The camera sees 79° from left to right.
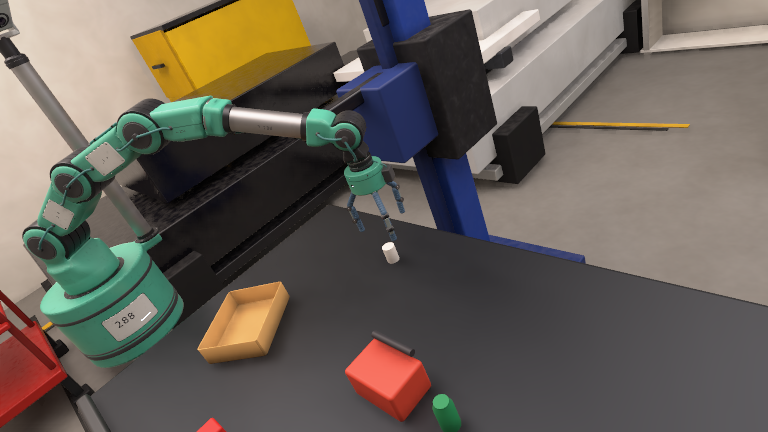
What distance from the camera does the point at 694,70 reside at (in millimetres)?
3477

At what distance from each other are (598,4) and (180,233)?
3453 mm

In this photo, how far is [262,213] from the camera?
3.23 meters

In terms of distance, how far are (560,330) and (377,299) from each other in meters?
0.47

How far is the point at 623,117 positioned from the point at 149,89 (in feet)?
13.98

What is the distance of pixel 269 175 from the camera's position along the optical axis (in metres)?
3.22

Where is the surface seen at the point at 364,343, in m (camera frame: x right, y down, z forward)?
(-0.047, 0.305, 1.116)

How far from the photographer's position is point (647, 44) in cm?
393.0

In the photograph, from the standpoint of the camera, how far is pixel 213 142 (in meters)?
3.10

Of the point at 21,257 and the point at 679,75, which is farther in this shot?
the point at 21,257

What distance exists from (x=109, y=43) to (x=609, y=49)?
446.7cm

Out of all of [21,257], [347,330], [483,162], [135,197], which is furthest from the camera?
[21,257]

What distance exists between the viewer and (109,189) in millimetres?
1537

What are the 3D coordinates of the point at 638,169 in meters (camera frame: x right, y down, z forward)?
(1.484, -0.271, 2.725)

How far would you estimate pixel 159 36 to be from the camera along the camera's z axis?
388.9 centimetres

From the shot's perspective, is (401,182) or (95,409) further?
(401,182)

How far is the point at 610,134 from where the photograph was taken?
3139mm

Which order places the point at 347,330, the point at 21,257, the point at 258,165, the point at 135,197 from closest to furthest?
the point at 347,330, the point at 258,165, the point at 135,197, the point at 21,257

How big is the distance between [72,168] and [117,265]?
410 millimetres

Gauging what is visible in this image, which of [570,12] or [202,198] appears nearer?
[202,198]

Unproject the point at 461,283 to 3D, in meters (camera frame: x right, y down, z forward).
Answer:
(0.195, 0.170, 1.173)

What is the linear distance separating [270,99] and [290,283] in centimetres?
223.5

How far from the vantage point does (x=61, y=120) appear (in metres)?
1.42
